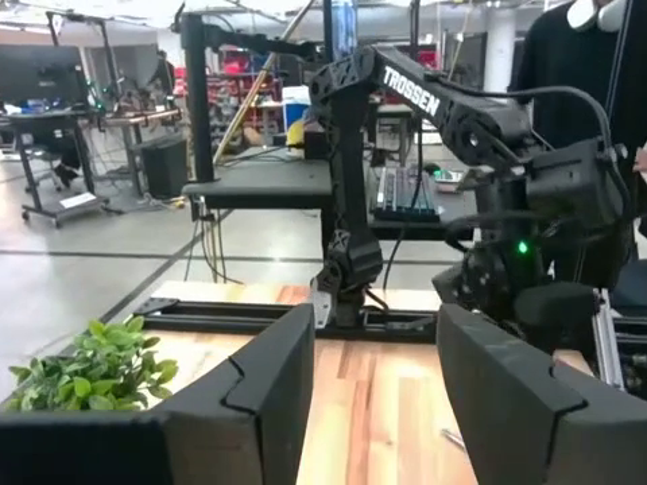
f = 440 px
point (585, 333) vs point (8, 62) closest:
point (585, 333)
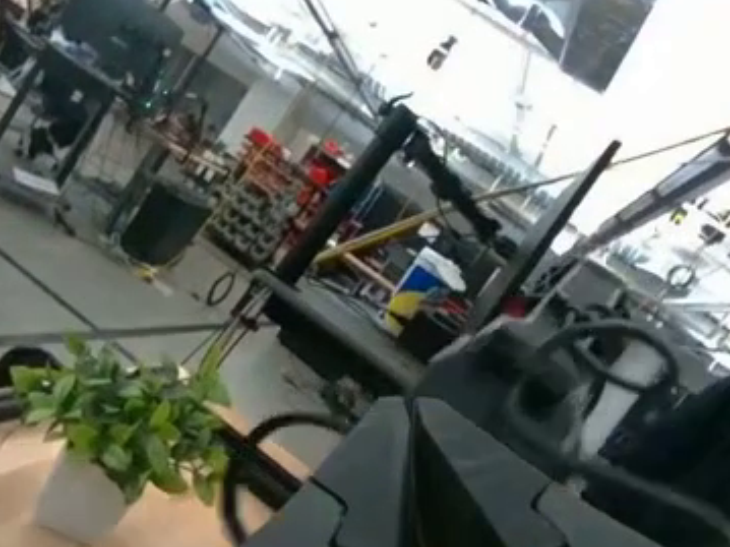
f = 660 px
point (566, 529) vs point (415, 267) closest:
point (566, 529)
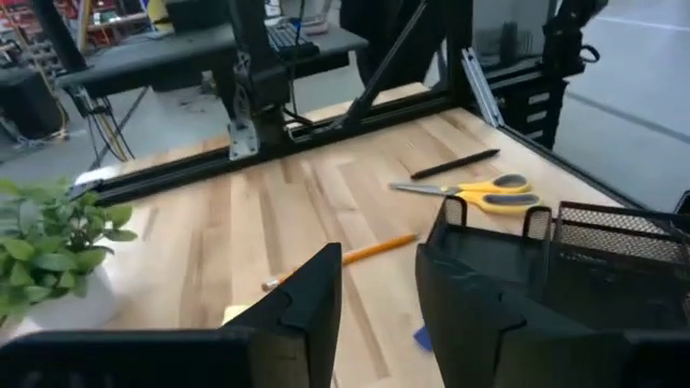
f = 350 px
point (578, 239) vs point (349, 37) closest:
point (578, 239)
